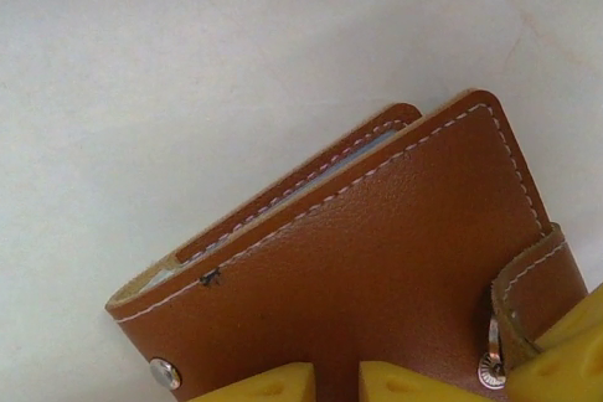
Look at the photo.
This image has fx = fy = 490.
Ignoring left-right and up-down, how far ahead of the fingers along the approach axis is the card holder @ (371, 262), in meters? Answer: 0.007
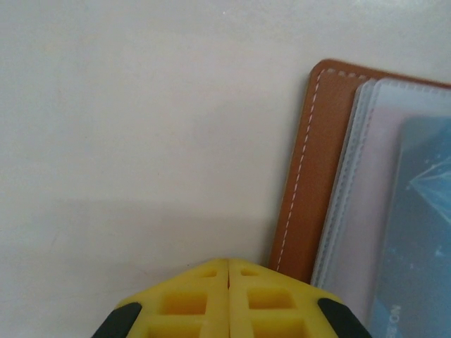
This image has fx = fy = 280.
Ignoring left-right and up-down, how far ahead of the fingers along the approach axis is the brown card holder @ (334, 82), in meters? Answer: 0.014
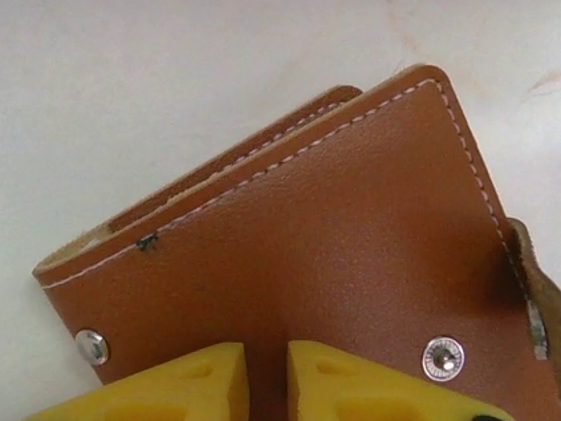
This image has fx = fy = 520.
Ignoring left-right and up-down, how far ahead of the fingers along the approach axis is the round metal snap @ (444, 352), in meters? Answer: 0.006
